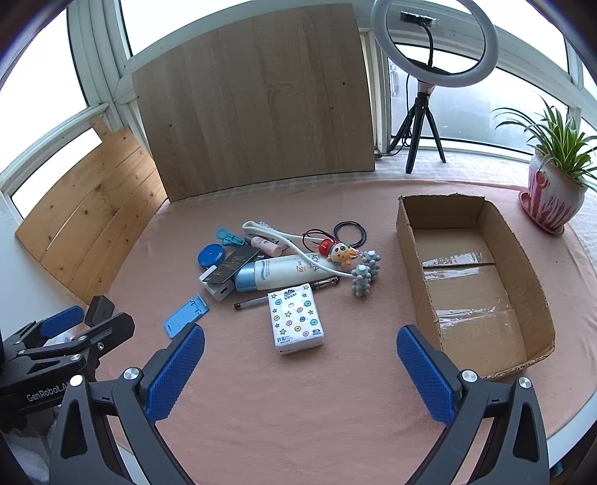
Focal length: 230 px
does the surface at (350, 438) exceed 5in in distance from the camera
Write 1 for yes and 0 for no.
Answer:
1
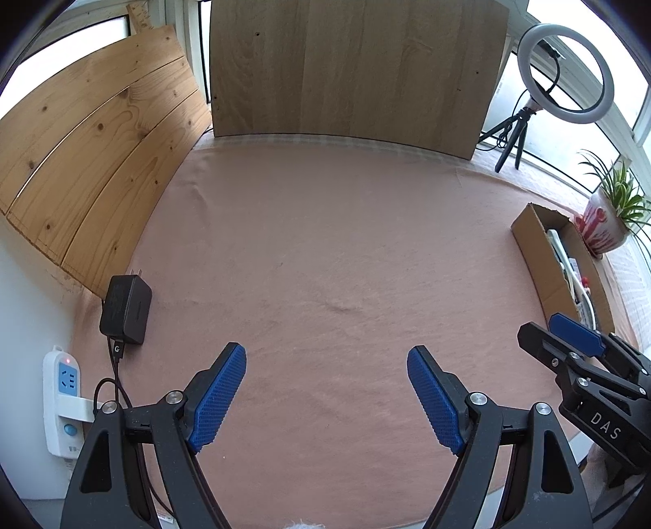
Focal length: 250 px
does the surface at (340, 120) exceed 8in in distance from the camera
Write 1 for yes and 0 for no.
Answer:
1
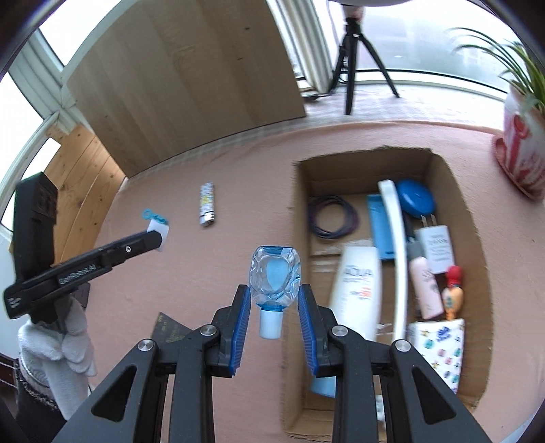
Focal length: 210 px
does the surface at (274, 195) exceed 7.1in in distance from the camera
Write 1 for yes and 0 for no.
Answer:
1
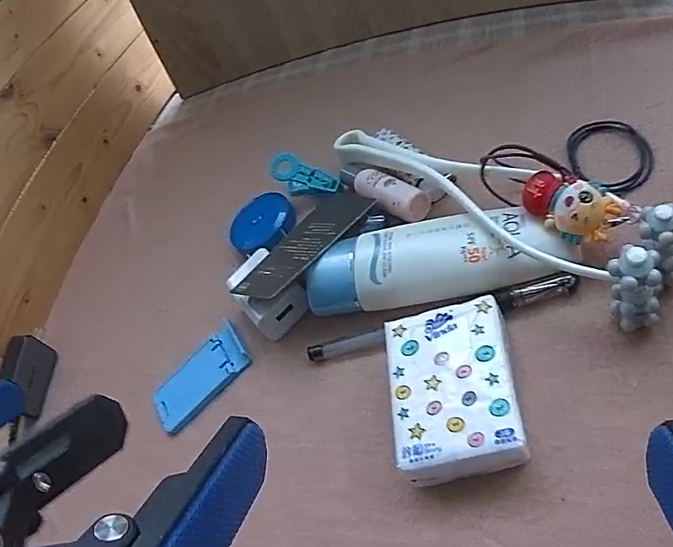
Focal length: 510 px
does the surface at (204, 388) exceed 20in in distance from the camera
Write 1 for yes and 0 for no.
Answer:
0
